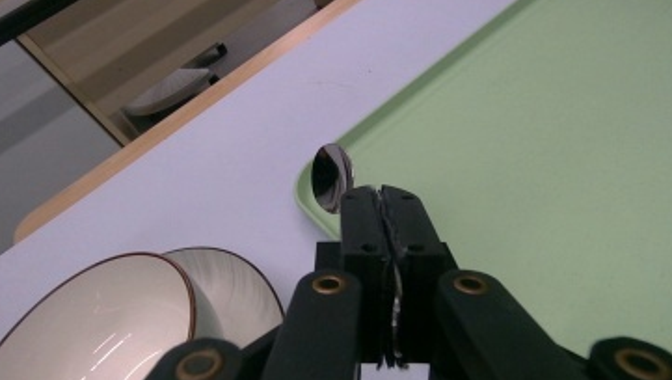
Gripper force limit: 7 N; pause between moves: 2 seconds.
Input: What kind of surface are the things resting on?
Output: A pale table with a wooden edge.
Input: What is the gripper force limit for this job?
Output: The gripper force limit is 7 N.
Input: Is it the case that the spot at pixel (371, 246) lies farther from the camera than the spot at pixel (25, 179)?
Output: No.
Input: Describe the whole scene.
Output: A black gripper reaches over a pale table, with a metal spoon near the corner of a light green tray. White dishes with dark rims sit at the lower left. Beyond the table's wooden edge, the floor and part of a chair can be seen.
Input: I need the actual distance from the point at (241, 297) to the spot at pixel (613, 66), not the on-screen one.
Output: Roughly 28.3 cm.
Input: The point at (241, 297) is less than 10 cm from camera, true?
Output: No.
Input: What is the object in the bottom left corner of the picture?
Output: It is a white bowl with a brown rim.
